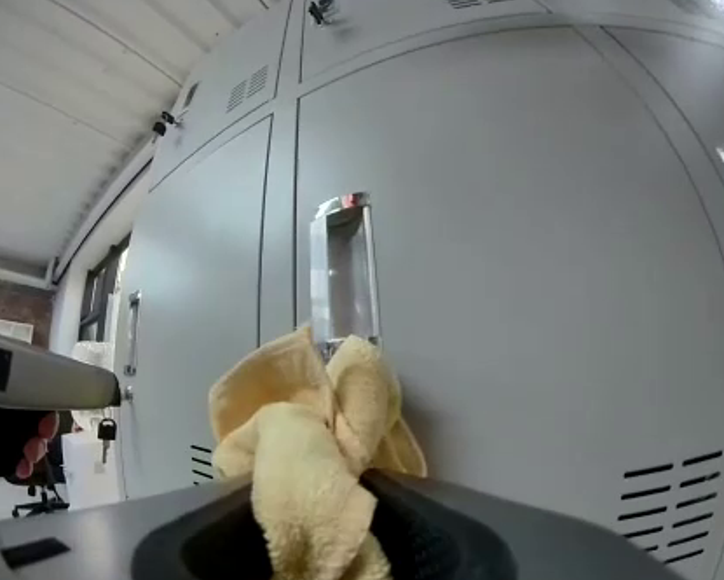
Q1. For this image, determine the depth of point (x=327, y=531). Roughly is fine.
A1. 0.06 m.

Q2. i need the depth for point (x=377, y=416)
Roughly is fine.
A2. 0.10 m.

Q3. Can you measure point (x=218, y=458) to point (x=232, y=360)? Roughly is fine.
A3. 0.09 m.

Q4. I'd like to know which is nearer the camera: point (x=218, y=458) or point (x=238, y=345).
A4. Point (x=218, y=458).

